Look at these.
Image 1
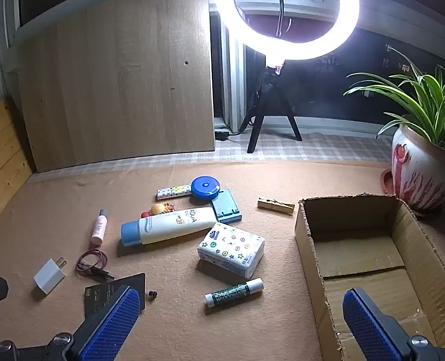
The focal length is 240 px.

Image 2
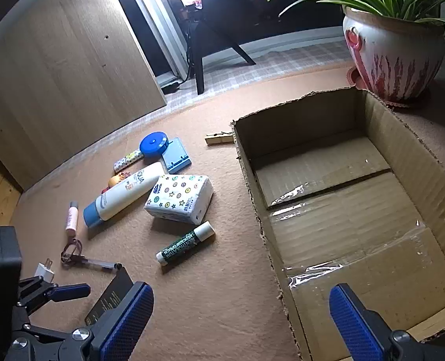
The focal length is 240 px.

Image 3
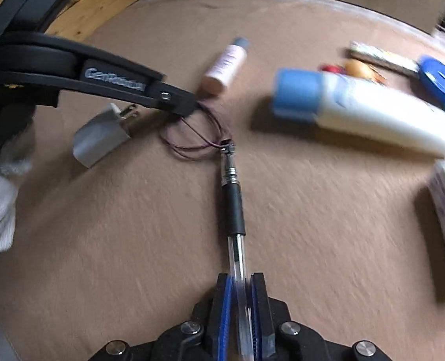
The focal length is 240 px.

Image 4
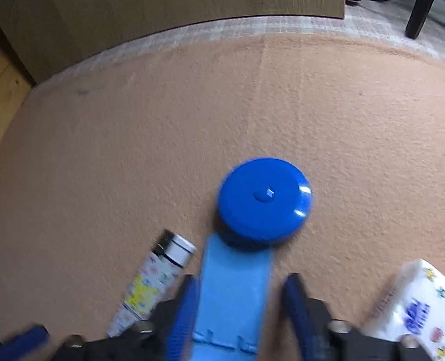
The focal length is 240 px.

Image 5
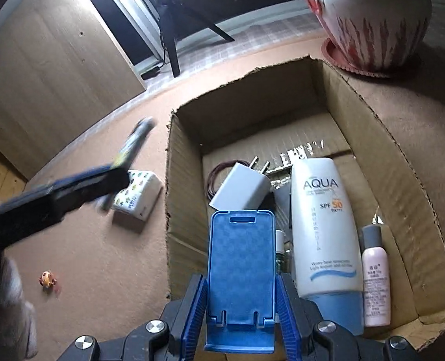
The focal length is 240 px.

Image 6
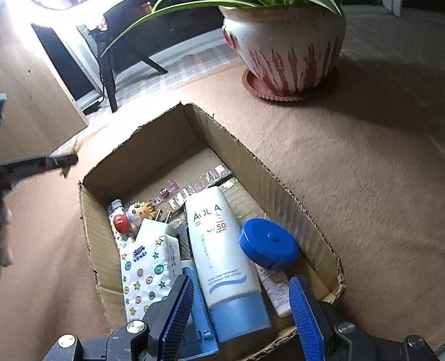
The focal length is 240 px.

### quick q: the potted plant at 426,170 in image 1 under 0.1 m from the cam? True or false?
False

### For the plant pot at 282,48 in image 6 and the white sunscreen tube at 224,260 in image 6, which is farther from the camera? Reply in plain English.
I'd go with the plant pot.

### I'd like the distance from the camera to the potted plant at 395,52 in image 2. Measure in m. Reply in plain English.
Estimated at 0.219 m.

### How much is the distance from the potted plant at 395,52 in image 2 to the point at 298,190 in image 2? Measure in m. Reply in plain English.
My estimate is 0.228 m.

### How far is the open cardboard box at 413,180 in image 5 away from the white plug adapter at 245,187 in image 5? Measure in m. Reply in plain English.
Approximately 0.132 m.

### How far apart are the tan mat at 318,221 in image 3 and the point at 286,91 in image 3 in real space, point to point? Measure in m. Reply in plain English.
0.081 m or so.

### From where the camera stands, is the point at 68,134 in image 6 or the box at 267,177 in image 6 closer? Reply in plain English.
The box at 267,177 in image 6 sits closer.

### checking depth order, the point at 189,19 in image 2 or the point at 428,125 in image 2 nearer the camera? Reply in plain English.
The point at 428,125 in image 2 is closest.

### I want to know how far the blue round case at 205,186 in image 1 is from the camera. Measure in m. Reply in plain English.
Roughly 0.419 m from the viewpoint.

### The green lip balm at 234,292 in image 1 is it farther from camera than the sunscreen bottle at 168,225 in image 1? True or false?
False

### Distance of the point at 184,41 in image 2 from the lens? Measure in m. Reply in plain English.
About 0.524 m.

